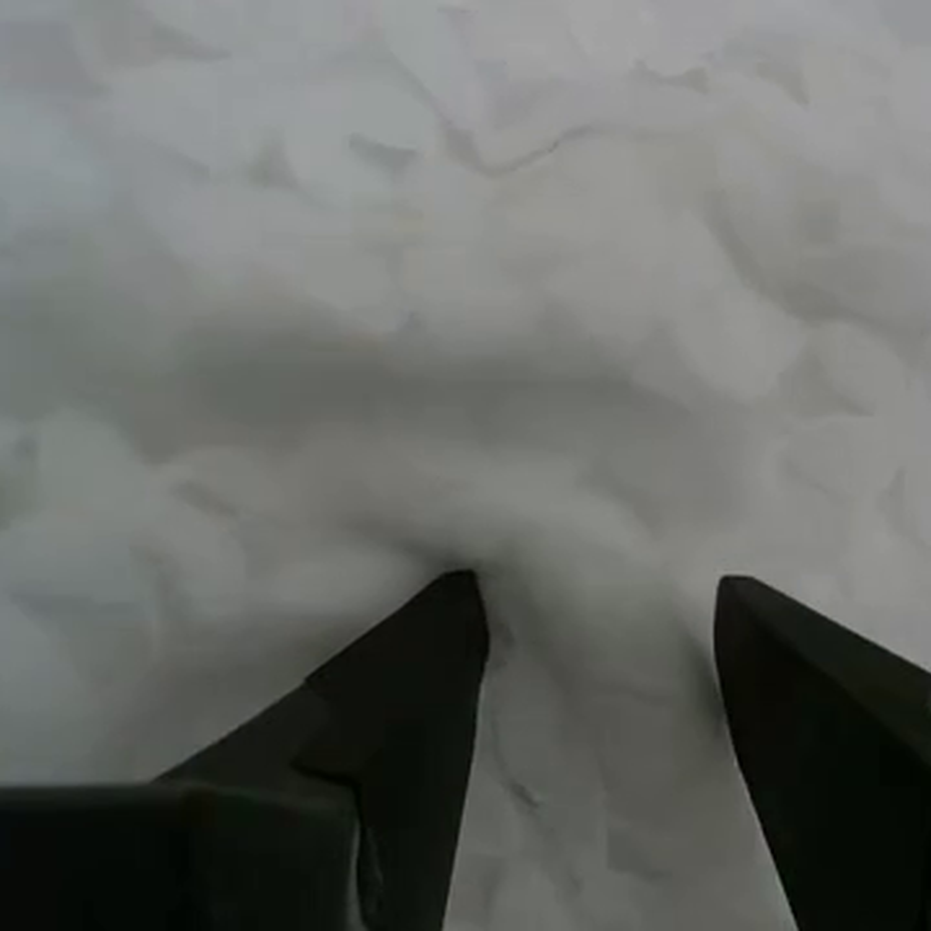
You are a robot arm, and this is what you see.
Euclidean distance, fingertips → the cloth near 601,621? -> 0.2 centimeters
